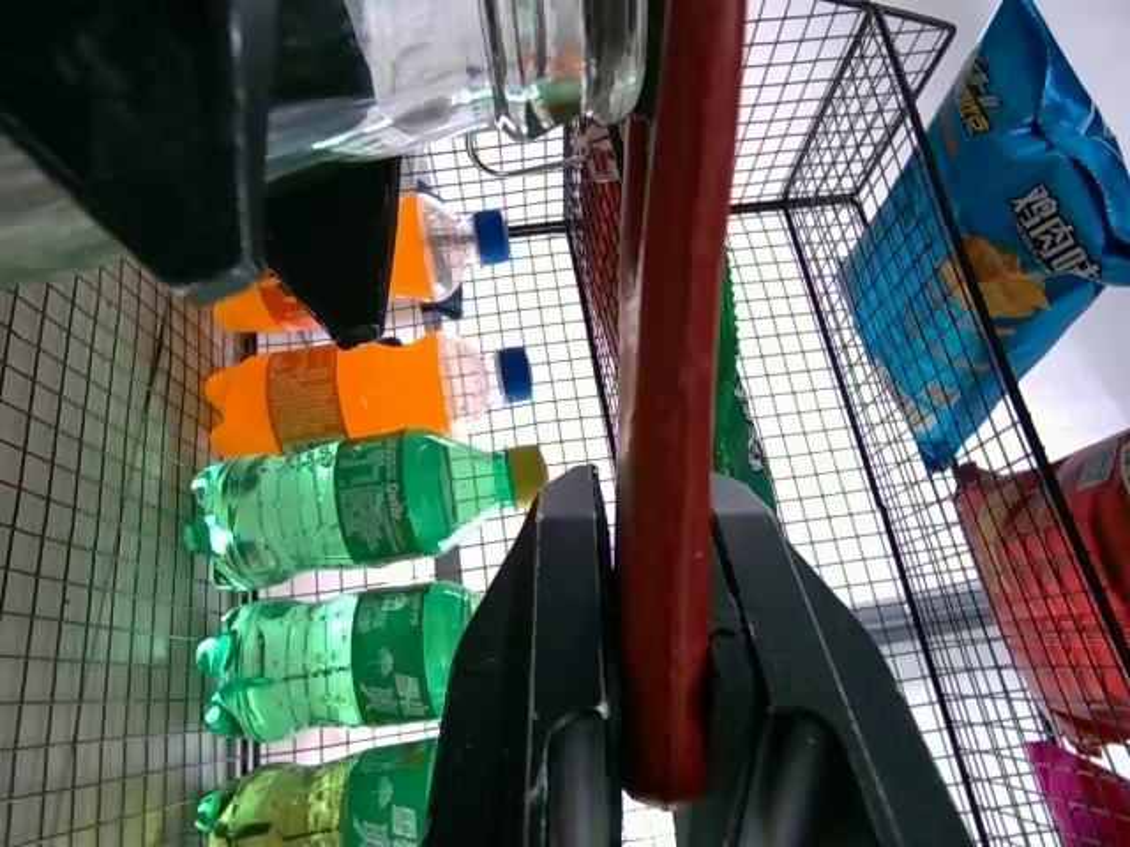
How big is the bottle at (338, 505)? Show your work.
Physical span ≈ 17.1 cm
Endpoints: (185, 535), (544, 467)
Span in pixels = √((544 − 185)² + (535 − 467)²) = 365 px
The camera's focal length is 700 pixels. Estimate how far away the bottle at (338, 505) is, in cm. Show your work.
Depth = focal length × physical span ÷ span in pixels = 700 × 17.1 ÷ 365 = 32.8 cm
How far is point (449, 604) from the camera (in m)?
0.32
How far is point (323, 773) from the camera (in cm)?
29.7
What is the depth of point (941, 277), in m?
0.36
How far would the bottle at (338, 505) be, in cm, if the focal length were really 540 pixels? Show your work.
Depth = focal length × physical span ÷ span in pixels = 540 × 17.1 ÷ 365 = 25.3 cm
